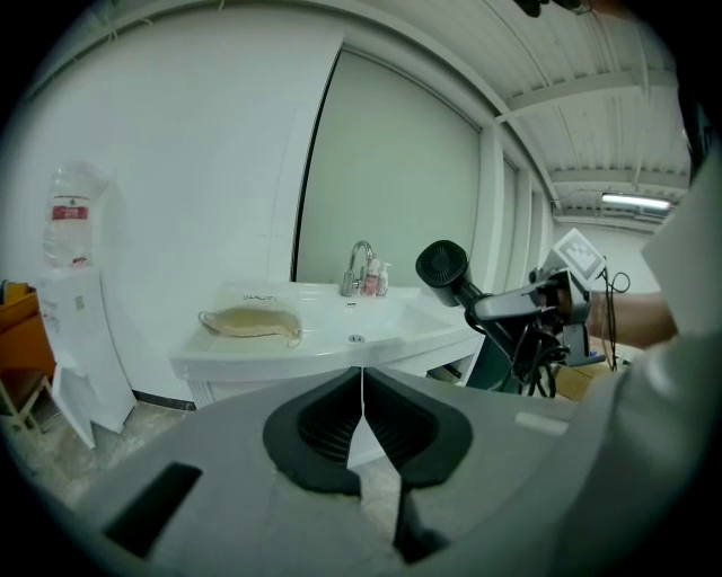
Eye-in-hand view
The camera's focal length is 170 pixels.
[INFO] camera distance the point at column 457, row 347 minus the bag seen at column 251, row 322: 0.16 meters
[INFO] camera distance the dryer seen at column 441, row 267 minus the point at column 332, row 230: -0.67 meters
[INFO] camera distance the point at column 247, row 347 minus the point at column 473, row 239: -1.07 meters
